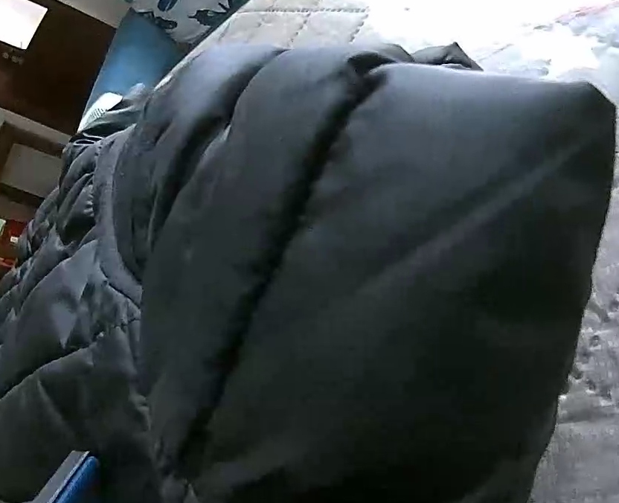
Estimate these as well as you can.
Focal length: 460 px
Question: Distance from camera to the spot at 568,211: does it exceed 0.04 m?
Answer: Yep.

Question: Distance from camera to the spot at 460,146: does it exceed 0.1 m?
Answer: Nope.

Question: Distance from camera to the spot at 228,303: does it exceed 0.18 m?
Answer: Nope.

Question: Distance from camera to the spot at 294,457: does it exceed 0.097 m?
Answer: Nope.

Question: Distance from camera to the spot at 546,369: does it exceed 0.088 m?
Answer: Nope.

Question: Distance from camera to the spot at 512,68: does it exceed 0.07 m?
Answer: Yep.

